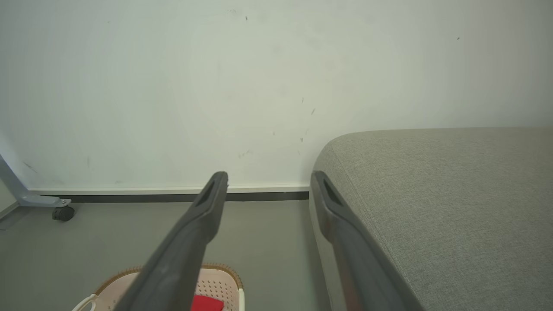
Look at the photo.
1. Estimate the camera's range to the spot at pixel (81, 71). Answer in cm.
56.3
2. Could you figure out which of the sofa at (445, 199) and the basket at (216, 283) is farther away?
basket
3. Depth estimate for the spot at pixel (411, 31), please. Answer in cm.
51.2
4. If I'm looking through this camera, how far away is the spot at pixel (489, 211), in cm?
25.3
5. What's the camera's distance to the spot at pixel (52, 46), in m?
0.527
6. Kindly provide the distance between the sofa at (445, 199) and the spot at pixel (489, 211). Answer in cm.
4.9
